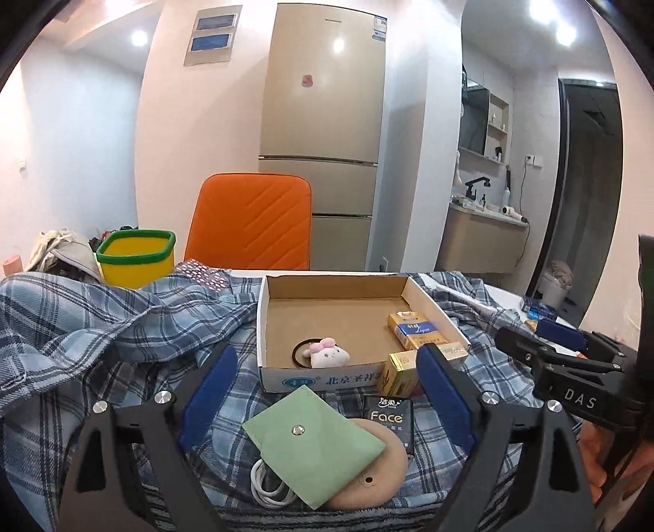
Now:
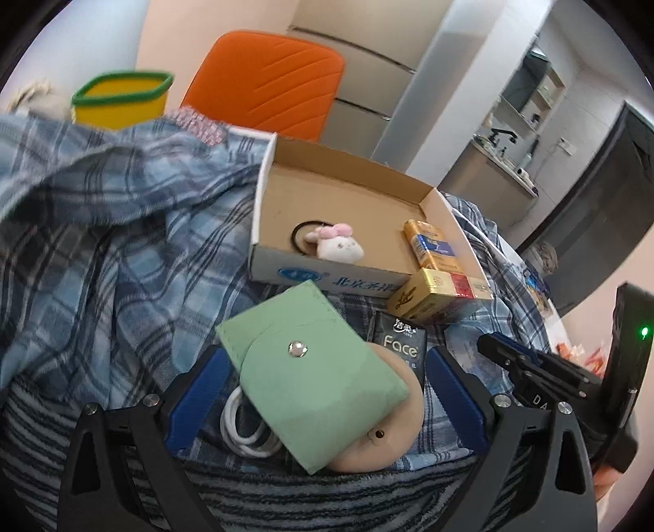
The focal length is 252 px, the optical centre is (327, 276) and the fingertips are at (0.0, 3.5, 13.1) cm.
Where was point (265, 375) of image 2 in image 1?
[278, 450]
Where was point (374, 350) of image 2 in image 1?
[355, 422]
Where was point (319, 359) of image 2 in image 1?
[314, 434]
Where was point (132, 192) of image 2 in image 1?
[167, 338]
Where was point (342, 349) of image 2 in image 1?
[330, 425]
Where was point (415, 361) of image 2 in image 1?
[401, 425]
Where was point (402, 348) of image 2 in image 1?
[387, 418]
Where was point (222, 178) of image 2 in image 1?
[232, 319]
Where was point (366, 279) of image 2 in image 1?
[350, 374]
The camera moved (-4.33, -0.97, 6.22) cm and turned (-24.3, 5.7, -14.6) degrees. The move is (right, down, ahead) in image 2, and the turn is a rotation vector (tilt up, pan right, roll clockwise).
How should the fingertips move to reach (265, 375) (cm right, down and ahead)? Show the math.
Same point in image 1: (278, 450)
Lens distortion: too large to triangulate
Estimated depth: about 11.8 cm
Right of the camera: about -3.2 cm
Down from the camera: about 5.0 cm
Offset = (right, down, depth) - fingertips = (-3.2, 5.0, 11.8) - (0.0, 3.5, 13.1) = (-3.2, 1.5, -1.3) cm
Is that point where the fingertips would close? maybe
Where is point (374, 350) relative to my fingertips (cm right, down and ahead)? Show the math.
Same point in image 1: (355, 422)
Lens distortion: significant, but it mostly cancels in the depth
Corrected for the turn = (355, 422) rotated by (24.3, -5.7, 14.6) degrees = (308, 301)
Disparity in x = 308 - 374 = -66 px
Pixels from centre = 308 - 327 = -19 px
Depth = (focal length * move right - pixels from centre * move ahead) / disparity = (252 * (-4.33) - (-19) * 6.22) / (-66) = (-1091.16 - (-118.18)) / (-66) = -972.98 / (-66) = 14.7 cm
Right of the camera: about 2.9 cm
Down from the camera: about 4.5 cm
Offset = (right, down, depth) - fingertips = (2.9, 4.5, 14.7) - (0.0, 3.5, 13.1) = (2.9, 1.0, 1.6) cm
Is that point where the fingertips would close? maybe
